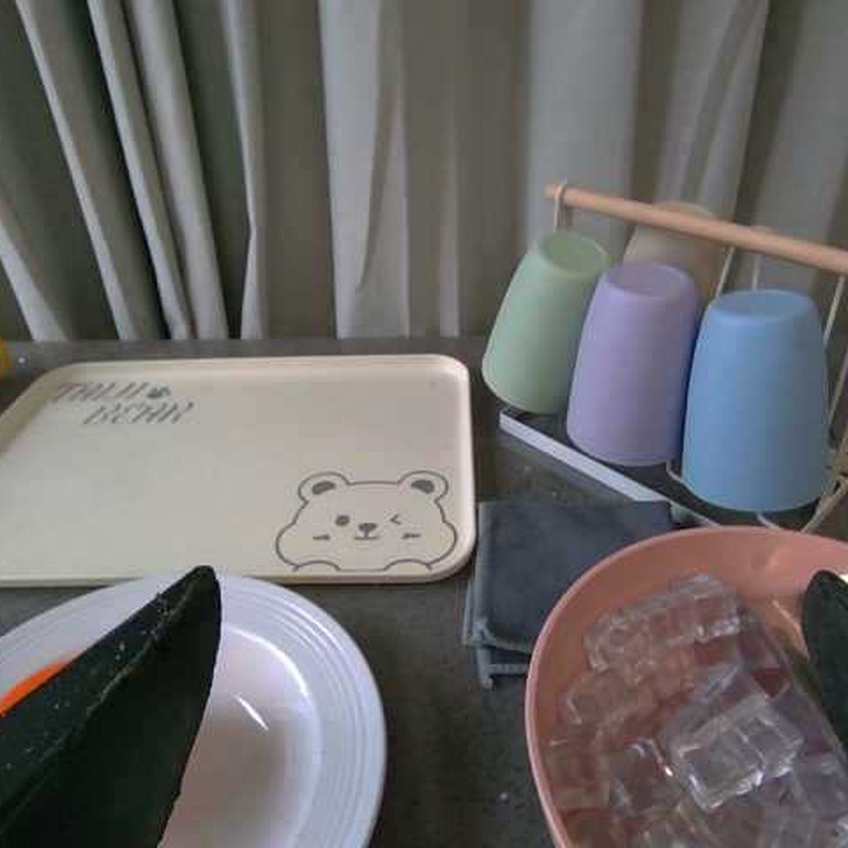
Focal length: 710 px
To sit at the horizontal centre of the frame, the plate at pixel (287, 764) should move right.
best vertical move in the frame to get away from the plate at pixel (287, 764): up
